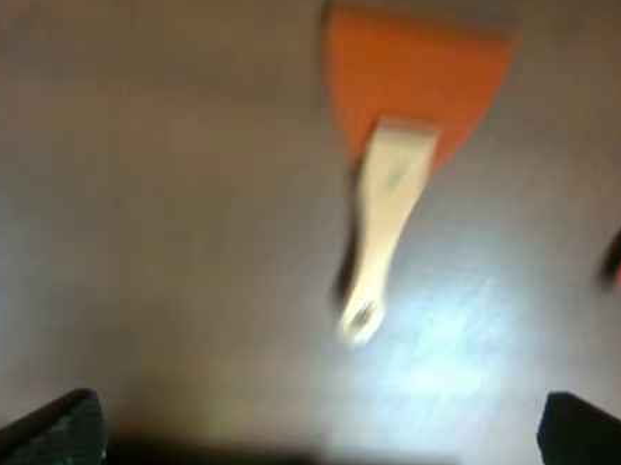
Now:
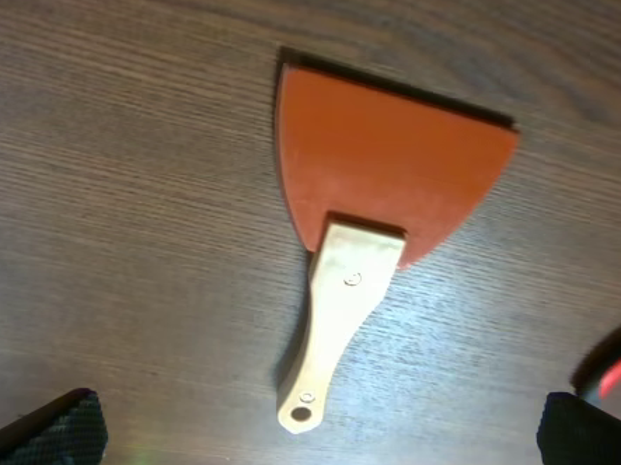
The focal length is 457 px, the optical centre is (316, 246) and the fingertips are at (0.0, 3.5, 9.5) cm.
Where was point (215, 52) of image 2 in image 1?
[274, 7]
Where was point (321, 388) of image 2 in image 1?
[378, 287]
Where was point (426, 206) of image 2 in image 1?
[448, 111]
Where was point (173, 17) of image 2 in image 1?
out of view
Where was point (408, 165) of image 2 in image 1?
[430, 78]
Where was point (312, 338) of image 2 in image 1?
[364, 244]
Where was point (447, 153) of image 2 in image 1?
[459, 64]
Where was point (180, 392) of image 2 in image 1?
[249, 317]
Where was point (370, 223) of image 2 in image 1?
[406, 128]
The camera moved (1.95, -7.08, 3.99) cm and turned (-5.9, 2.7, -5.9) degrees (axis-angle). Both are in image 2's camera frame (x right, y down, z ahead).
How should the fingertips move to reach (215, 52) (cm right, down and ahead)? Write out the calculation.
Same point in image 1: (274, 7)
Lens distortion: small
Without the rotation = (274, 7) rotated by (5.9, -2.7, 5.9) degrees = (278, -62)
Disparity in y = -62 - 52 = -114 px
Pixels from centre = -62 - 246 = -308 px
Depth = (focal length × move down - pixels from centre × move ahead) / disparity = (457 × (-7.08) - (-308) × 3.99) / (-114) = (-3235.56 - (-1228.92)) / (-114) = -2006.64 / (-114) = 17.6 cm
Right of the camera = (x - centre x) × depth / focal length = (215 - 316) × 17.6 / 457 = -3.9 cm
Down from the camera = (y - centre y) × depth / focal length = (52 - 246) × 17.6 / 457 = -7.5 cm
From the fingertips = (right, down, depth) - fingertips = (-3.9, -7.5, 17.6) - (0.0, 3.5, 9.5) = (-3.9, -11.0, 8.1) cm
Would the fingertips close on that exact spot? no
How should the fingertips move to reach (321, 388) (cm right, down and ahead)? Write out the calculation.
Same point in image 1: (378, 287)
Lens distortion: small
Without the rotation = (378, 287) rotated by (5.9, -2.7, 5.9) degrees = (354, 245)
Disparity in y = 245 - 388 = -143 px
Pixels from centre = 245 - 246 = -1 px
Depth = (focal length × move down - pixels from centre × move ahead) / disparity = (457 × (-7.08) - (-1) × 3.99) / (-143) = (-3235.56 - (-3.99)) / (-143) = -3231.57 / (-143) = 22.6 cm
Right of the camera = (x - centre x) × depth / focal length = (321 - 316) × 22.6 / 457 = 0.2 cm
Down from the camera = (y - centre y) × depth / focal length = (388 - 246) × 22.6 / 457 = 7.0 cm
From the fingertips = (right, down, depth) - fingertips = (0.2, 7.0, 22.6) - (0.0, 3.5, 9.5) = (0.2, 3.5, 13.1) cm
Would the fingertips close on that exact spot? no
